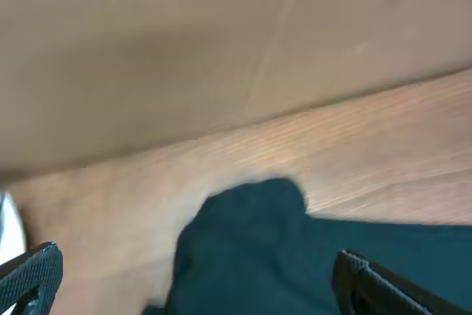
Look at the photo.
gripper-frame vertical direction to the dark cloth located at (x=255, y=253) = down
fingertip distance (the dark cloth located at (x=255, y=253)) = 29.6 centimeters
